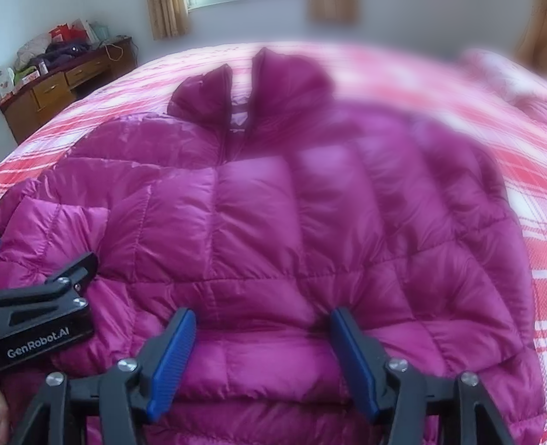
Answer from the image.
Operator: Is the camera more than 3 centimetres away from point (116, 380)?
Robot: Yes.
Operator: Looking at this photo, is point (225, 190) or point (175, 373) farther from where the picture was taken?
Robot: Point (225, 190).
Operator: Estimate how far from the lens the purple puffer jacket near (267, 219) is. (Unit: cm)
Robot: About 13.9 centimetres.
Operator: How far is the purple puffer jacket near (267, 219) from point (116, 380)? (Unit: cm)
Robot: About 10.3 centimetres.
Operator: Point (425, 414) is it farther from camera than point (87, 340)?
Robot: No.
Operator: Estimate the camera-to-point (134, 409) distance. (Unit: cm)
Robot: About 5.3 centimetres.
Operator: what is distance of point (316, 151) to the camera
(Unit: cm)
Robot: About 17.5 centimetres.
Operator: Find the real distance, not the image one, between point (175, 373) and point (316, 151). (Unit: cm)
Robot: About 15.4 centimetres.
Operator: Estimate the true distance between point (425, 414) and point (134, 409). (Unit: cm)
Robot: About 8.0 centimetres.
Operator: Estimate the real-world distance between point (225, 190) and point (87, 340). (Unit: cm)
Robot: About 11.1 centimetres.
